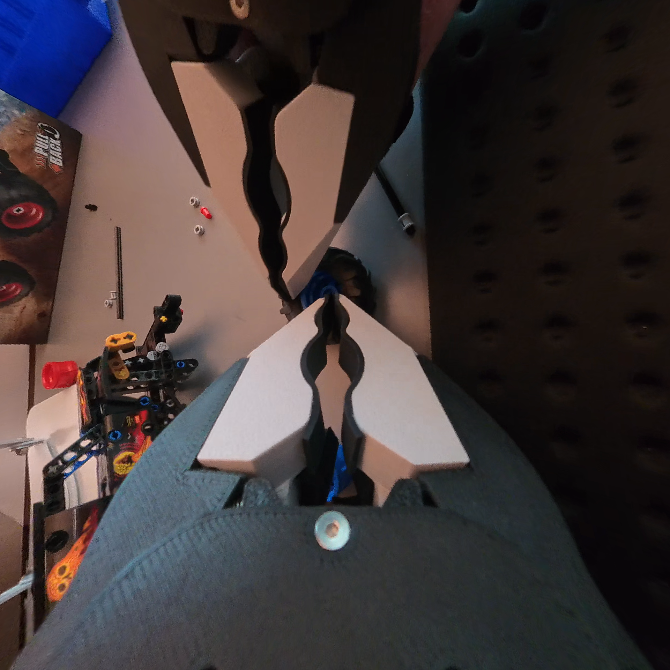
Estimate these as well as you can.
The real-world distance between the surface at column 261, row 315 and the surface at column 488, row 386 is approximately 14.7cm.
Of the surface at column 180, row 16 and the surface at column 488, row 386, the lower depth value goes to the surface at column 180, row 16.
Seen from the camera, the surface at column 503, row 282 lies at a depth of 11.8cm.
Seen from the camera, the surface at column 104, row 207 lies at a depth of 30.2cm.
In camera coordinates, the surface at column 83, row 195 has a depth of 32.4cm.
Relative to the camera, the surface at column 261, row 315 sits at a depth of 20.0cm.
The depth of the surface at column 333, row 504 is 15.8cm.
